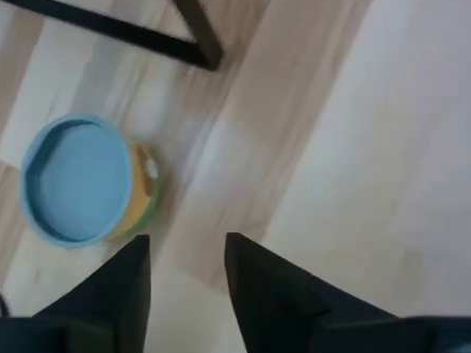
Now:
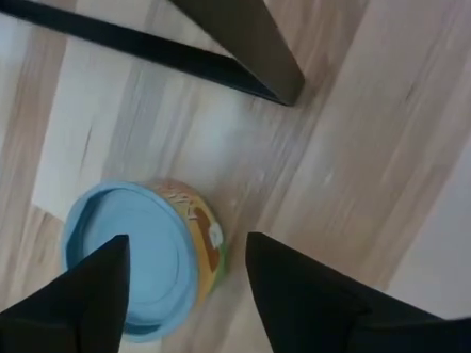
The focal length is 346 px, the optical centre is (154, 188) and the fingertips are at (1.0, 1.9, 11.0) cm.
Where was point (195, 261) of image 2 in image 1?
[131, 176]
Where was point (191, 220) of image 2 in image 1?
[134, 150]
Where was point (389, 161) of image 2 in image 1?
[280, 111]
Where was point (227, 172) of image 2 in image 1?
[164, 124]
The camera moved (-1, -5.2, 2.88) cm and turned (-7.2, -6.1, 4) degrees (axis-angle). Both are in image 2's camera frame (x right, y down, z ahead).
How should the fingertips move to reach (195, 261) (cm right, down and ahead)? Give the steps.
Same point in image 1: (131, 176)
Lens distortion: small
Without the rotation = (131, 176) rotated by (7.2, 6.1, -4) degrees = (166, 132)
Parallax in y = 132 - 261 = -129 px
Pixels from centre = 132 - 188 = -56 px
Depth = (focal length * move down - pixels from centre * move ahead) / parallax = (346 * (-5.2) - (-56) * 2.88) / (-129) = (-1799.2 - (-161.28)) / (-129) = -1637.92 / (-129) = 12.7 cm
Right of the camera = (x - centre x) * depth / focal length = (195 - 154) * 12.7 / 346 = 1.5 cm
Down from the camera = (y - centre y) * depth / focal length = (261 - 188) * 12.7 / 346 = 2.7 cm
Offset = (right, down, depth) - fingertips = (1.5, 2.7, 12.7) - (1.0, 1.9, 11.0) = (0.5, 0.8, 1.7) cm
Would the fingertips close on that exact spot? maybe
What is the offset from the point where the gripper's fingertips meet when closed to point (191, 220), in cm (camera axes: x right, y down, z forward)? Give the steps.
Same point in image 1: (134, 150)
Lens distortion: small
Without the rotation = (134, 150) rotated by (7.2, 6.1, -4) degrees = (167, 105)
Parallax in y = 105 - 220 = -115 px
Pixels from centre = 105 - 188 = -83 px
Depth = (focal length * move down - pixels from centre * move ahead) / parallax = (346 * (-5.2) - (-83) * 2.88) / (-115) = (-1799.2 - (-239.04)) / (-115) = -1560.16 / (-115) = 13.6 cm
Right of the camera = (x - centre x) * depth / focal length = (191 - 154) * 13.6 / 346 = 1.5 cm
Down from the camera = (y - centre y) * depth / focal length = (220 - 188) * 13.6 / 346 = 1.3 cm
Offset = (right, down, depth) - fingertips = (1.5, 1.3, 13.6) - (1.0, 1.9, 11.0) = (0.5, -0.6, 2.6) cm
Would the fingertips close on that exact spot? no
